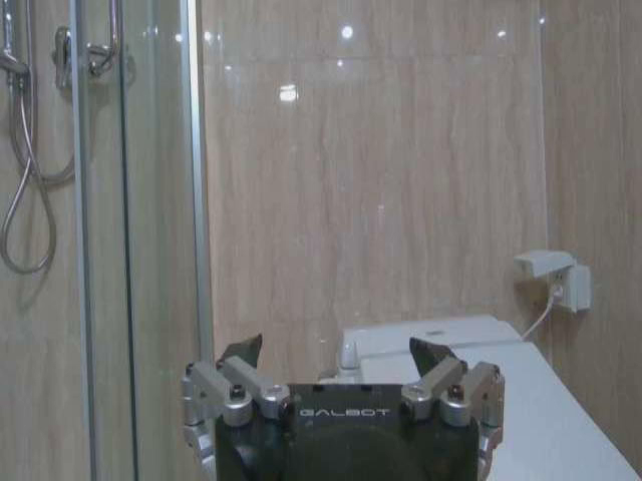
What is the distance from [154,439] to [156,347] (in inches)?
5.29

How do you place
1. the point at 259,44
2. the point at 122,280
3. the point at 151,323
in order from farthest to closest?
the point at 259,44, the point at 151,323, the point at 122,280

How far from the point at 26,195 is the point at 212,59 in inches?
22.71

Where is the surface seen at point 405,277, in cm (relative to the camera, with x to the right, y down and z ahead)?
(24.7, 6.5, 95.4)

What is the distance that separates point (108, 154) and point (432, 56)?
2.934 feet

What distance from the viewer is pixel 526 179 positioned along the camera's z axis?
1.001 meters

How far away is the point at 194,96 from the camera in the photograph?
88.9cm

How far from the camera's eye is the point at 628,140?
748 mm

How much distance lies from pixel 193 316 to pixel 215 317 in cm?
8.4

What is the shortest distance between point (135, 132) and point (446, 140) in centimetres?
83.2

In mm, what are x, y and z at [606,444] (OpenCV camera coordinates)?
(454, 234, 508)

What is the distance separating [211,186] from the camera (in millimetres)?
930

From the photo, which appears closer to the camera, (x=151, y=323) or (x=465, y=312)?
(x=151, y=323)

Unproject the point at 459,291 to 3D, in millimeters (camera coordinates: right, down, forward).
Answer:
(416, 98, 970)

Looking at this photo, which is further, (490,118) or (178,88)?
(490,118)

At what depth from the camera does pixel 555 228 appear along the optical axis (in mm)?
981

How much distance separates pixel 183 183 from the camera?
82.5 centimetres

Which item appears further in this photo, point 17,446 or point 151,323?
point 17,446

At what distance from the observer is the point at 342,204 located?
0.946 metres

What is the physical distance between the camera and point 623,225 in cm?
76.5

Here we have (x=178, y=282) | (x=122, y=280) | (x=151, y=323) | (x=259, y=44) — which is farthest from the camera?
(x=259, y=44)

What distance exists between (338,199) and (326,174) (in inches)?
2.59

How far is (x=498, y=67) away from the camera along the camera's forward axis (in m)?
0.996
